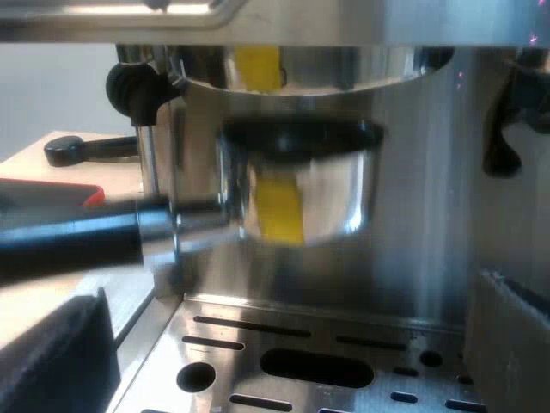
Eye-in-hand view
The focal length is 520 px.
Prompt: Depth of the espresso machine at column 430, row 172 from the viewer? Reply in plain English.
Response: Roughly 24.1 centimetres.

Prompt: How much further from the camera does the point at column 253, row 102 appear to be than the point at column 241, row 38? Reply in plain English.
Response: Looks like 12.4 centimetres.

Prompt: Which one is deeper in the image, the point at column 141, row 260 or the point at column 473, row 121? Reply in plain English.
Response: It would be the point at column 473, row 121.

Prompt: Compute the norm of the vector from the point at column 473, row 58 to the espresso machine at column 430, row 172. Reply in plain English.
Response: It's about 5.2 centimetres.

